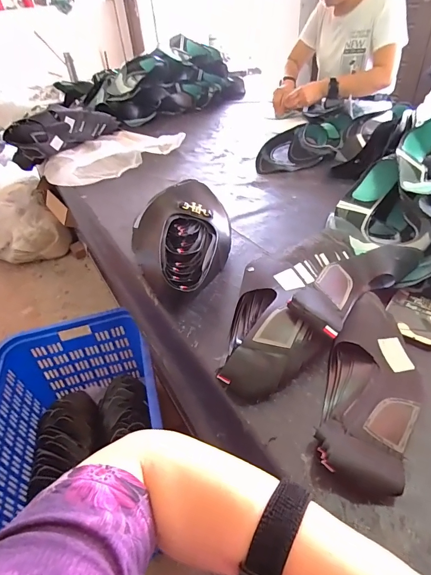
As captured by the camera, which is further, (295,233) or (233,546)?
(295,233)

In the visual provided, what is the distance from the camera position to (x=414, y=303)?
52.9cm

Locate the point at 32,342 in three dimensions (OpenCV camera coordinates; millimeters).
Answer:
(-584, 176, 1125)

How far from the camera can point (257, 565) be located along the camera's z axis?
7.83 inches

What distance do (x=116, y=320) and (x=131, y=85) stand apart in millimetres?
1042

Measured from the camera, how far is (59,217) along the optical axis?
1673mm

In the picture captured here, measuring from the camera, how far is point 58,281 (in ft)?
6.152

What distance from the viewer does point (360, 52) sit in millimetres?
1293

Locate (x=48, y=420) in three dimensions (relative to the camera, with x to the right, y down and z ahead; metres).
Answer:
(-0.531, 0.423, 1.117)

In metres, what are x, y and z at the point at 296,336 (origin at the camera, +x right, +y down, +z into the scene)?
(0.102, 0.062, 0.441)

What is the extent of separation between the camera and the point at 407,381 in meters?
0.434

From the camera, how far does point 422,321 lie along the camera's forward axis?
1.640 ft

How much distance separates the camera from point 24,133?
1.165m

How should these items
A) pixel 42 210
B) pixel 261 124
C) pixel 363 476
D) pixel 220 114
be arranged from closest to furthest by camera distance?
1. pixel 363 476
2. pixel 261 124
3. pixel 220 114
4. pixel 42 210

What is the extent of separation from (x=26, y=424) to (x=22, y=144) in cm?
91.9

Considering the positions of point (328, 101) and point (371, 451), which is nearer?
point (371, 451)

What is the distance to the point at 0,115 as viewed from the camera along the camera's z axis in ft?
6.091

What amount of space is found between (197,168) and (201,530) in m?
0.984

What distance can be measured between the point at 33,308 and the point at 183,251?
1396mm

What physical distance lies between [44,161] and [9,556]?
4.267ft

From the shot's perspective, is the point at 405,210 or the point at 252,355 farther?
the point at 405,210

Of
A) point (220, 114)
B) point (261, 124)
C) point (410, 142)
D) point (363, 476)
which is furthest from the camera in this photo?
point (220, 114)

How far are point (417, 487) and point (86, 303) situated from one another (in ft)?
5.542
